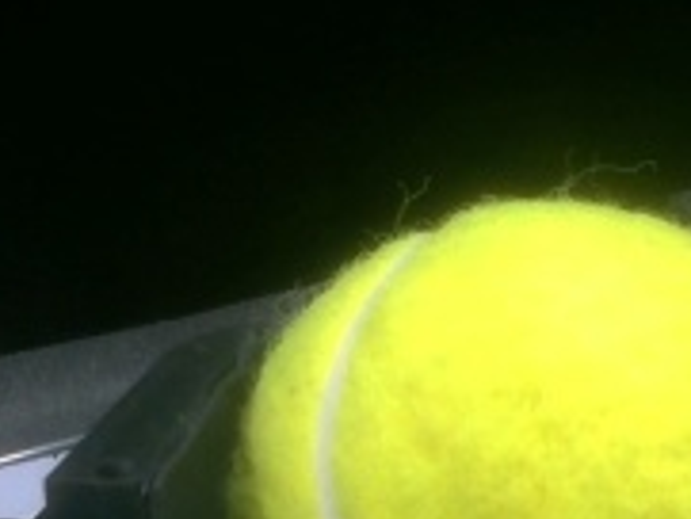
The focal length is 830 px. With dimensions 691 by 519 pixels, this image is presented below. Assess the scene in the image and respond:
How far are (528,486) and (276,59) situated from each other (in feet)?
3.094

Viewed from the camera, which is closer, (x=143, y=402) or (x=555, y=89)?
(x=143, y=402)

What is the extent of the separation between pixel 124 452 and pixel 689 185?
1.315m

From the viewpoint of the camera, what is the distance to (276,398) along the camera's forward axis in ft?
0.262

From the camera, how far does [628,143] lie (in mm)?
1169

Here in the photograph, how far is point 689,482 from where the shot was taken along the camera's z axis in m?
0.064

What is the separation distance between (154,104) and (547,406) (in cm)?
95.5

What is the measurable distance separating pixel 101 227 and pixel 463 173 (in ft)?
1.526

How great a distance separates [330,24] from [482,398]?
0.934 metres

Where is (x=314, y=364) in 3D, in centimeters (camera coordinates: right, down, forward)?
(-0.3, 1.0, 7.8)

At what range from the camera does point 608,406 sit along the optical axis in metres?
0.065

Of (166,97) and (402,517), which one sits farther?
(166,97)

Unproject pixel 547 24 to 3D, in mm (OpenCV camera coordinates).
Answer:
(253, -291, 1027)

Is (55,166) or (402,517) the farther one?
(55,166)

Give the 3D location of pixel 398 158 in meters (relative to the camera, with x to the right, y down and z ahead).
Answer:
(0.073, -0.130, 1.092)

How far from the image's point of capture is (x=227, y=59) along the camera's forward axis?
961 millimetres

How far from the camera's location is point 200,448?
7.6 cm

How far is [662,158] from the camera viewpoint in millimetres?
1202

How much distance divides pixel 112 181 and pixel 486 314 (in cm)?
99.6

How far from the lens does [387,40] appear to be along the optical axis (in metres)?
0.985

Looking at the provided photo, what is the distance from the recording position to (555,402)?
0.216 ft
